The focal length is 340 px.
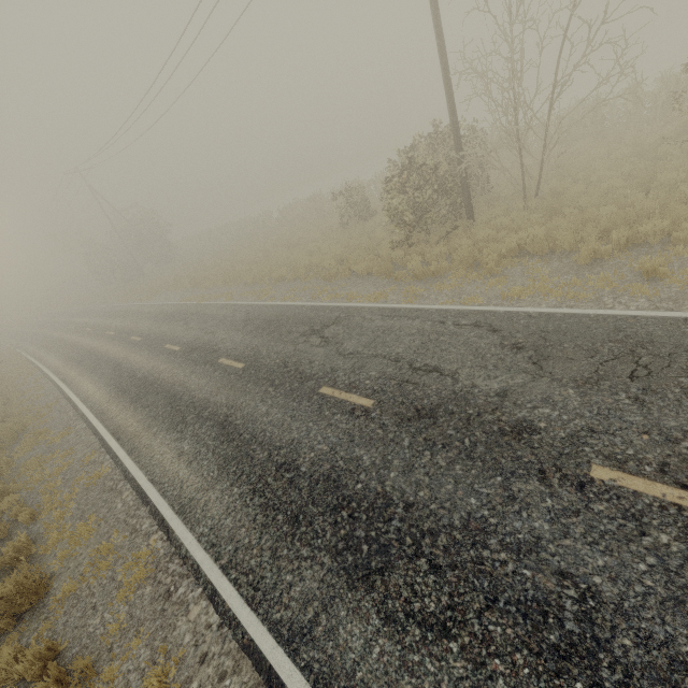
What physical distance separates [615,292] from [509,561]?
19.8ft

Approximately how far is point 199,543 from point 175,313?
51.9 ft

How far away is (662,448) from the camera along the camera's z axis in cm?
403

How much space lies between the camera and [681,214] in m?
7.81

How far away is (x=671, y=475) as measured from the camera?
378cm

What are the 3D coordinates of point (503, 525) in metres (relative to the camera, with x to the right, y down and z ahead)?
(1.86, 2.11, 4.02)

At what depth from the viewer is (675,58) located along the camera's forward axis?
28188mm

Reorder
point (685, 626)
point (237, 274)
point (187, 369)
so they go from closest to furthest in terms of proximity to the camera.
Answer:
point (685, 626) → point (187, 369) → point (237, 274)

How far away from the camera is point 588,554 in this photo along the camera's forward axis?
3.50 m

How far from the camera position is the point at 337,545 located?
4.63 meters

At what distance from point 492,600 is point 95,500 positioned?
8.59 meters

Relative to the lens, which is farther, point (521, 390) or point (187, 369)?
point (187, 369)

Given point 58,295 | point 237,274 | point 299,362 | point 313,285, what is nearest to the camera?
point 299,362

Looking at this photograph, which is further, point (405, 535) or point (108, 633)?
point (108, 633)

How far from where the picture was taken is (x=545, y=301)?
7605 millimetres

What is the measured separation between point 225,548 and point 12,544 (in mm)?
5464

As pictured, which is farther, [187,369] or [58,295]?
[58,295]

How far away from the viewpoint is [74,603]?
19.0 ft

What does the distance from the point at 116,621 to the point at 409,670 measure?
460cm

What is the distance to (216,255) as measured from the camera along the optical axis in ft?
99.0

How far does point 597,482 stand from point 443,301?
5.98 metres

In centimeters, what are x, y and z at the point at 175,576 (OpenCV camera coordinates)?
(-266, 367, 543)
